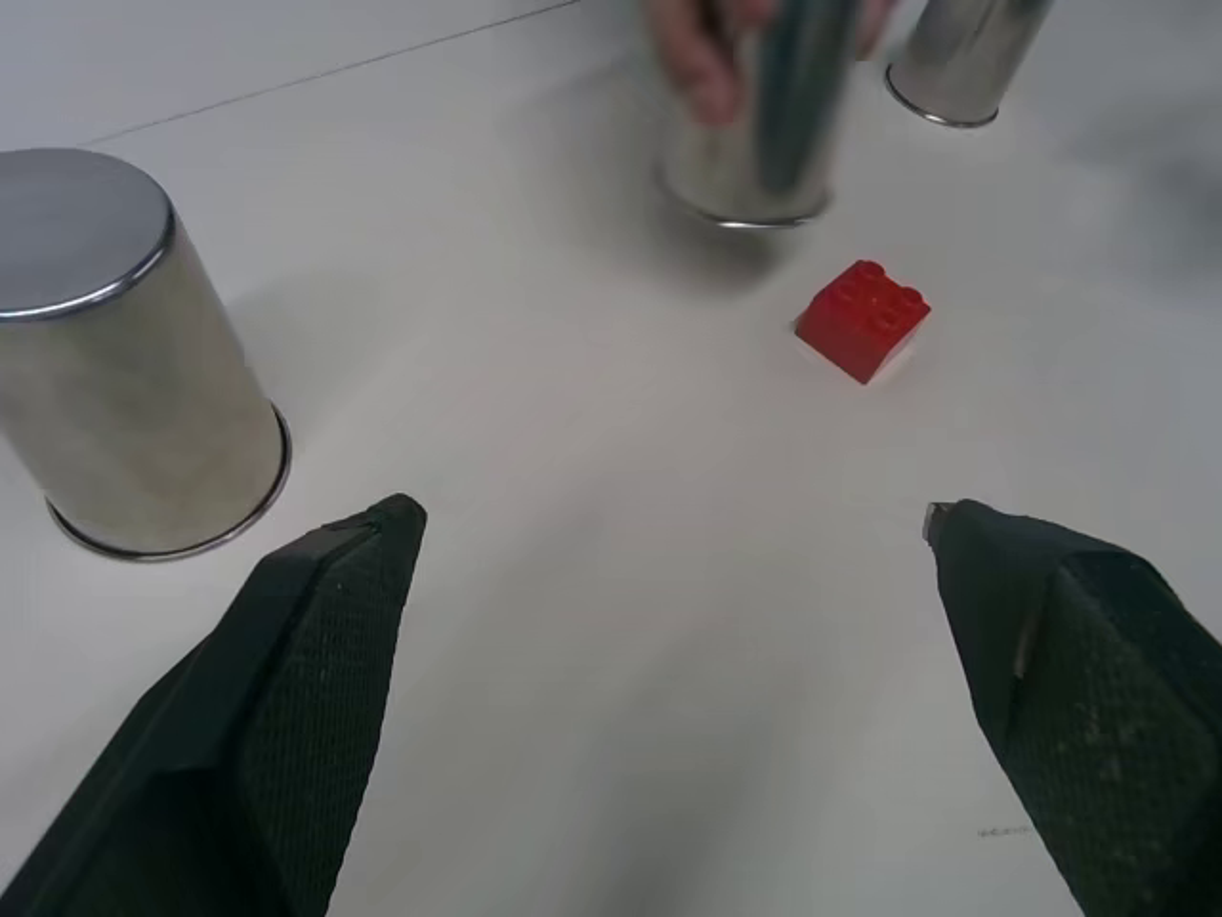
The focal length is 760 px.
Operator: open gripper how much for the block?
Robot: The block: about 3.4 centimetres.
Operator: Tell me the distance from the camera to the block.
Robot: The depth is 25.9 centimetres.
